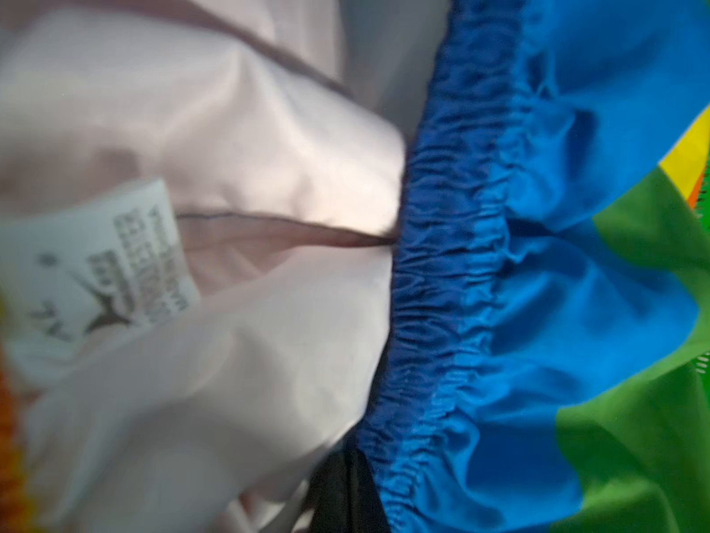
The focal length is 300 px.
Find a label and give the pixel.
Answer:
(115, 259)

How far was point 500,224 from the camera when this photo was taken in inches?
3.19

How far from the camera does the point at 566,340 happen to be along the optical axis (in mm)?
92

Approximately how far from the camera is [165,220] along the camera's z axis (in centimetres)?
5.5

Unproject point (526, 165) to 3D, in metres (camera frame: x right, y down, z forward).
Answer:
(0.044, -0.024, 0.080)

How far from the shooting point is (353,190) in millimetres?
74

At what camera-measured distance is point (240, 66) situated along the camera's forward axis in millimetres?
57

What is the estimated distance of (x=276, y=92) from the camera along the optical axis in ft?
0.197

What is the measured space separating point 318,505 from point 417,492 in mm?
54

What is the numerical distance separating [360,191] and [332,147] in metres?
0.012

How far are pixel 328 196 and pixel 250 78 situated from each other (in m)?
0.026

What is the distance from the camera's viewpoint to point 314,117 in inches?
2.56

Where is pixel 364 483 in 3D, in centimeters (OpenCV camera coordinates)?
(0.2, 5.2, 7.3)

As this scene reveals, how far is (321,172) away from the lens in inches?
2.67

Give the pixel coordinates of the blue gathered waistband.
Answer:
[428, 324]
